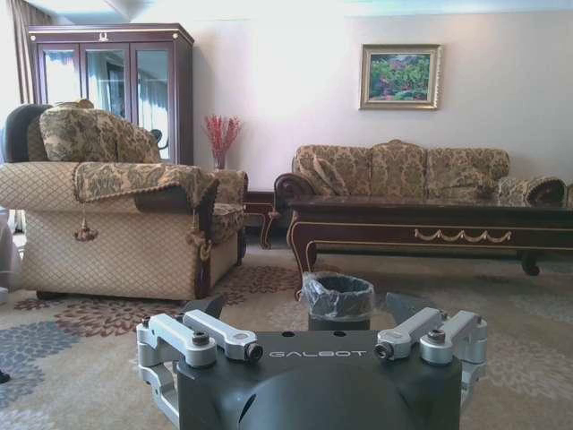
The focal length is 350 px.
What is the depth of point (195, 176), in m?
1.423
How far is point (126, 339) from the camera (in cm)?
129.5
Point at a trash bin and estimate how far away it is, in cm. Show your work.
Location: (338, 299)
Edge pixels: (306, 301), (373, 301)
Span in pixels = 373 - 306 = 67 px
True span ~ 21.1 cm
Distance = focal length * true span / span in pixels = 350 * 21.1 / 67 = 110.2 cm
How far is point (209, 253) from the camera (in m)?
1.642
